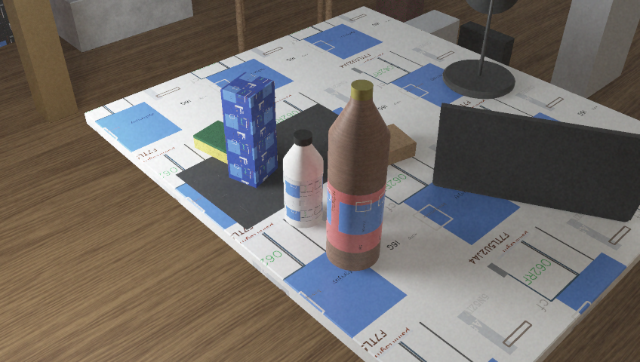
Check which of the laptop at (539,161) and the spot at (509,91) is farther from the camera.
The spot at (509,91) is further away.

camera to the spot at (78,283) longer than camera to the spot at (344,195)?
yes

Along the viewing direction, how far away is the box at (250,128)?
It's 1096 millimeters away.

